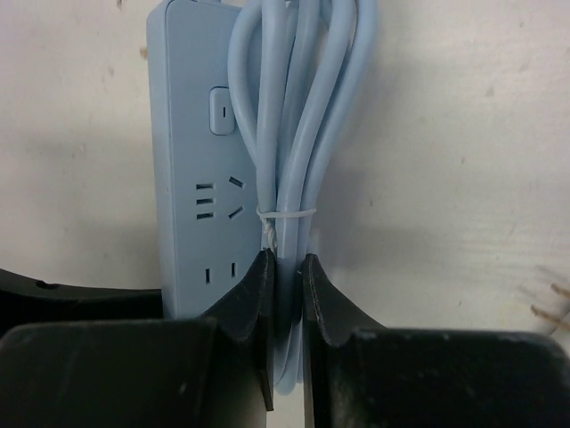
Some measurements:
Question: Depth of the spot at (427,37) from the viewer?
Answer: 136 mm

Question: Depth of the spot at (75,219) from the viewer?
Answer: 218 mm

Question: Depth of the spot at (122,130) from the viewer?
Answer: 188 mm

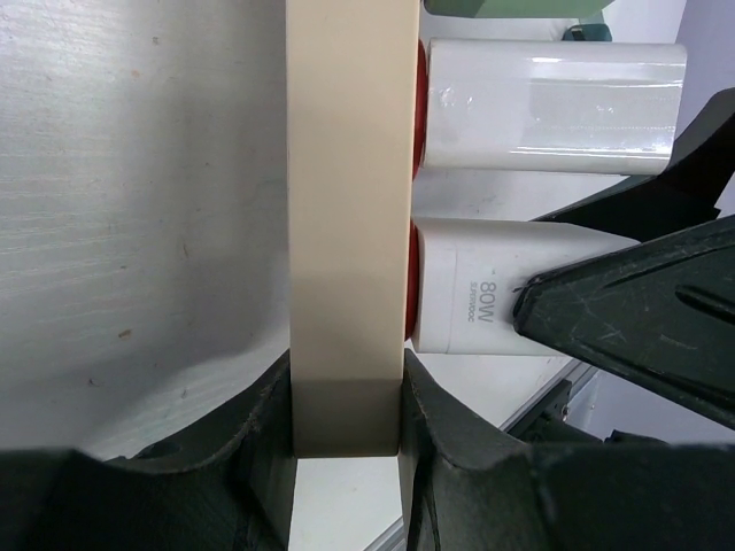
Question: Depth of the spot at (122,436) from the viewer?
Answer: 136 mm

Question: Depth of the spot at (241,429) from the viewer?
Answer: 82 mm

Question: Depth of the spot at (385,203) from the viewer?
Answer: 95 mm

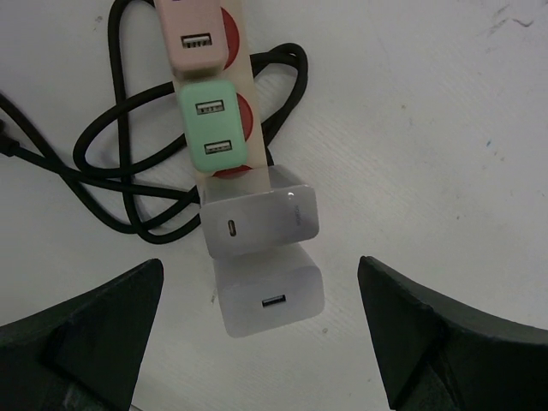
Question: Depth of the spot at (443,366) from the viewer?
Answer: 78 mm

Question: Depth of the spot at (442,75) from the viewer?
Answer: 247 mm

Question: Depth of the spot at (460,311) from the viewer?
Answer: 88 mm

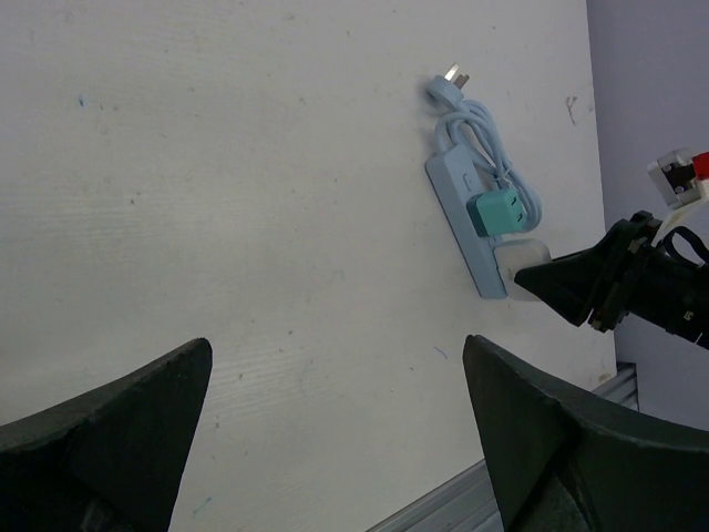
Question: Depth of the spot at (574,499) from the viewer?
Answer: 77 mm

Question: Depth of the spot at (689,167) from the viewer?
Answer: 313 mm

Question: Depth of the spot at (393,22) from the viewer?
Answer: 421 mm

